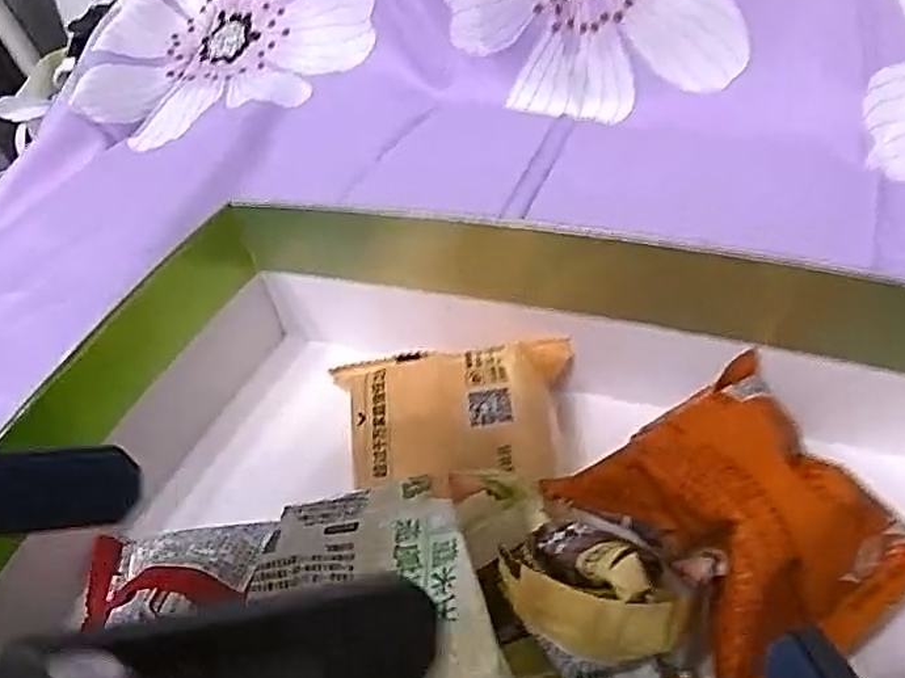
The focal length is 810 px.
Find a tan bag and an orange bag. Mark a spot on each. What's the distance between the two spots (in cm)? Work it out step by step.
Tan bag: at (428, 412), depth ≈ 24.9 cm
Orange bag: at (720, 471), depth ≈ 18.8 cm
Difference across the image ≈ 7.6 cm
Depth difference = 24.9 - 18.8 = 6.1 cm
Straight-line distance = sqrt(difference across the image^2 + depth difference^2) = sqrt(7.6^2 + 6.1^2) = 9.7 cm
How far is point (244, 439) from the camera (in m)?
0.298
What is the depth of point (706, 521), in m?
0.187
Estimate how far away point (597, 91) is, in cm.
47.2
